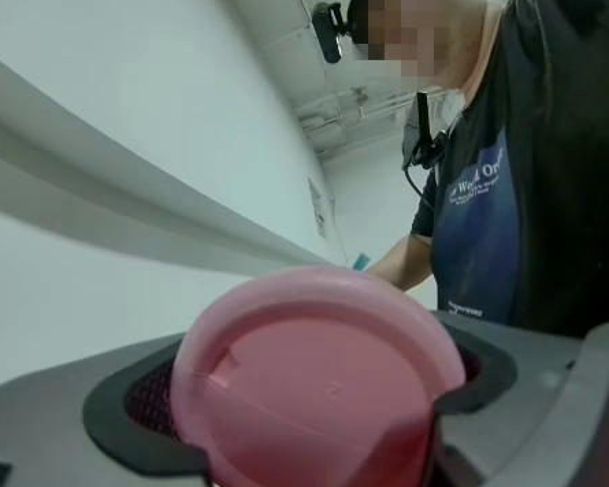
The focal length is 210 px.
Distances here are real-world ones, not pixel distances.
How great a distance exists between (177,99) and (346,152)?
279.1 centimetres

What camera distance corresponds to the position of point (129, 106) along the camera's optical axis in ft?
1.00

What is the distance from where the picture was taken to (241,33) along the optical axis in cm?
99.0

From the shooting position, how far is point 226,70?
742mm

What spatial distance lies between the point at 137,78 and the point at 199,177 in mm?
302

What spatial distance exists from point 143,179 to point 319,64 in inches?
79.20

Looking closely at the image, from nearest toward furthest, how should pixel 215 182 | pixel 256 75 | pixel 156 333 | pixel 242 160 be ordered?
pixel 156 333 → pixel 215 182 → pixel 242 160 → pixel 256 75

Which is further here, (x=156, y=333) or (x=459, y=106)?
(x=459, y=106)

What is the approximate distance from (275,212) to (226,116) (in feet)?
1.58

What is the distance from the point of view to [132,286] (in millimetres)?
438

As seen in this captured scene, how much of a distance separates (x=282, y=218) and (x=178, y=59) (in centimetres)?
81.0

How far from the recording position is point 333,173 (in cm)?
288.1

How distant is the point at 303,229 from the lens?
1342 millimetres

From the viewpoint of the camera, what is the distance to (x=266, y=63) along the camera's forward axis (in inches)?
56.18

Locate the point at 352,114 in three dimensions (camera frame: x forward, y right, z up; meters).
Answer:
(2.224, 0.602, 1.598)

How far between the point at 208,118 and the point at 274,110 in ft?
3.21

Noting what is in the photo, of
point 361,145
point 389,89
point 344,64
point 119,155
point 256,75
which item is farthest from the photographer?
point 361,145

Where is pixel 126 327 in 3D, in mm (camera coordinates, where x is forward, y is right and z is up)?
(396, -420, -214)

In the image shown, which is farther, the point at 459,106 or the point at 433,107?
the point at 433,107

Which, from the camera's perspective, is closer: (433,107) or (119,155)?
(119,155)

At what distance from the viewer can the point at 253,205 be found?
78.3 cm

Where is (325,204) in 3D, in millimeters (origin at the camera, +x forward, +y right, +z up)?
(2390, 243, 458)

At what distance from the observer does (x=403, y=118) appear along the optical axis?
2.49 m
